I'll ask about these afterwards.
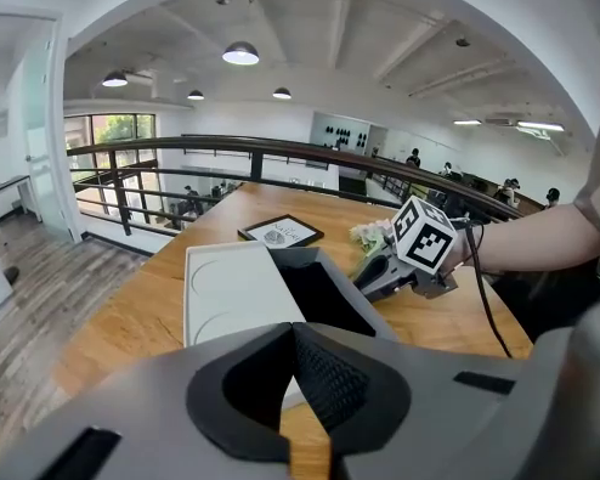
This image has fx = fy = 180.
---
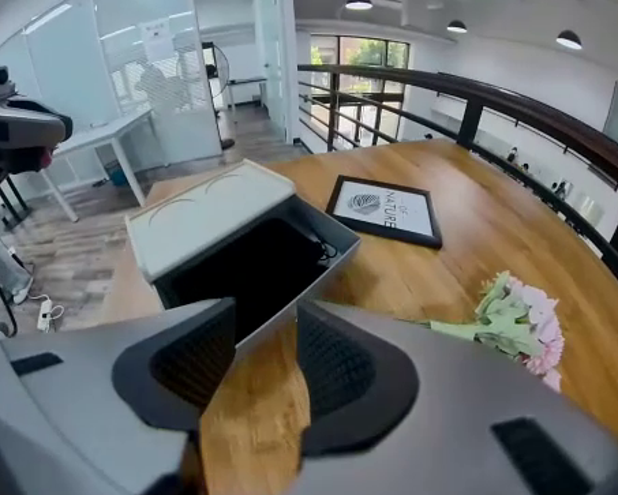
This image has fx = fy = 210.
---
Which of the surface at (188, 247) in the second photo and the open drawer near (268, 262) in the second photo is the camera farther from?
The open drawer near (268, 262) in the second photo.

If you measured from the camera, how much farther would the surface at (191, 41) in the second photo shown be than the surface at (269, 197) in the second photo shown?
~2.9 ft.

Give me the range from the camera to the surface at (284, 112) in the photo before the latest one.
~17.0 ft.

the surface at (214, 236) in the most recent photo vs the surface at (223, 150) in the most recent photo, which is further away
The surface at (223, 150) in the most recent photo.

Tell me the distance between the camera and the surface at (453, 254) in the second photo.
~1.1 ft.

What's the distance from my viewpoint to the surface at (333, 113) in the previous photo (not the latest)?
~16.8 ft.

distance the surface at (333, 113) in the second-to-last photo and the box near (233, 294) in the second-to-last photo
~21.3 ft.

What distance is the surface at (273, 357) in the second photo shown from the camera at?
~0.7 ft.

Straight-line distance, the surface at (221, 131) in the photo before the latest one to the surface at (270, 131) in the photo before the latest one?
~5.8 ft.

